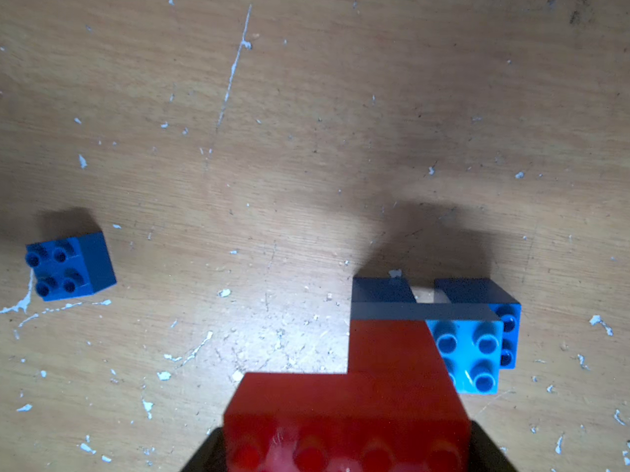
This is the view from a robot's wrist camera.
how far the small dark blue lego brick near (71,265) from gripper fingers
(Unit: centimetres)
The small dark blue lego brick near (71,265) is 17.6 cm away.
